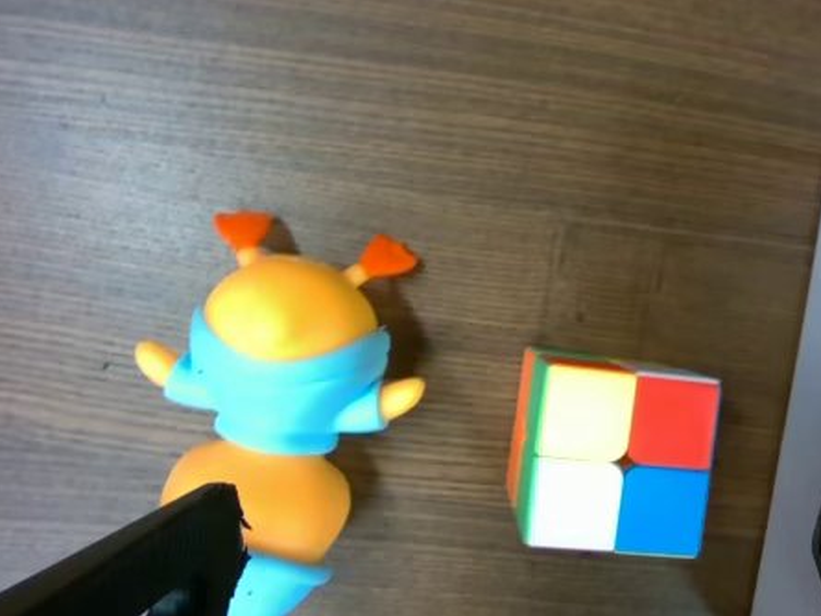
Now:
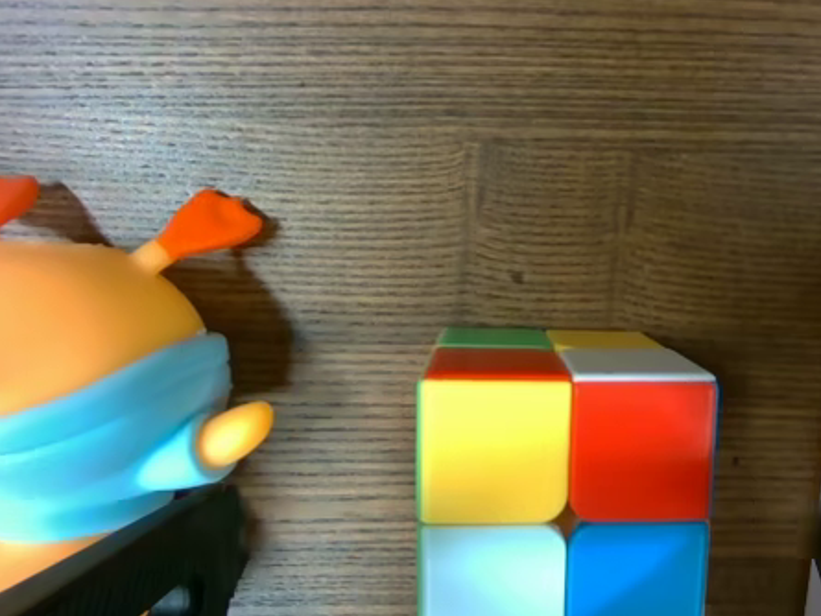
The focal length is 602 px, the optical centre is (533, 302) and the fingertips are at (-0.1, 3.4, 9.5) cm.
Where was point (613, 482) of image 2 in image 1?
[655, 440]
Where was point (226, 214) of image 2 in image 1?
[395, 253]
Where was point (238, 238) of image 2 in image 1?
[403, 270]
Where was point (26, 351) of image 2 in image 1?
[308, 323]
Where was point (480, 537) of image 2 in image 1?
[572, 467]
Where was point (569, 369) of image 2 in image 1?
[631, 369]
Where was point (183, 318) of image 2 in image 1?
[371, 317]
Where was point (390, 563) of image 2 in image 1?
[467, 515]
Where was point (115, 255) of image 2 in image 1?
[335, 271]
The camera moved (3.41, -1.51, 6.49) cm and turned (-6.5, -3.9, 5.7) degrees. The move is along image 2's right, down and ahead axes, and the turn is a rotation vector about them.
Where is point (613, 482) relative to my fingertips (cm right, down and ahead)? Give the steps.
Match in image 1: (655, 440)
Lens distortion: small
Corrected for the turn = (655, 440) rotated by (6.5, 3.9, -5.7) degrees = (705, 357)
Disparity in y = 357 - 482 = -125 px
Pixels from centre = 357 - 302 = 55 px
Depth = (focal length * move down - pixels from centre * move ahead) / disparity = (602 * (-1.51) - 55 * 6.49) / (-125) = (-909.02 - 356.95) / (-125) = -1265.97 / (-125) = 10.1 cm
Right of the camera = (x - centre x) * depth / focal length = (613 - 533) * 10.1 / 602 = 1.3 cm
Down from the camera = (y - centre y) * depth / focal length = (482 - 302) * 10.1 / 602 = 3.0 cm
From the fingertips = (right, down, depth) - fingertips = (1.3, 3.0, 10.1) - (-0.1, 3.4, 9.5) = (1.4, -0.4, 0.6) cm
Would the fingertips close on that exact spot? maybe
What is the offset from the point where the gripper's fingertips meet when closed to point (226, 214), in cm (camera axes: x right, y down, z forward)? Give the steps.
Match in image 1: (395, 253)
Lens distortion: small
Corrected for the turn = (395, 253) rotated by (6.5, 3.9, -5.7) degrees = (428, 197)
Disparity in x = 428 - 226 = 202 px
Pixels from centre = 428 - 533 = -105 px
Depth = (focal length * move right - pixels from centre * move ahead) / disparity = (602 * 3.41 - (-105) * 6.49) / 202 = (2052.82 - (-681.45)) / 202 = 2734.27 / 202 = 13.5 cm
Right of the camera = (x - centre x) * depth / focal length = (226 - 533) * 13.5 / 602 = -6.9 cm
Down from the camera = (y - centre y) * depth / focal length = (214 - 302) * 13.5 / 602 = -2.0 cm
From the fingertips = (right, down, depth) - fingertips = (-6.9, -2.0, 13.5) - (-0.1, 3.4, 9.5) = (-6.8, -5.4, 4.0) cm
Would the fingertips close on that exact spot? no
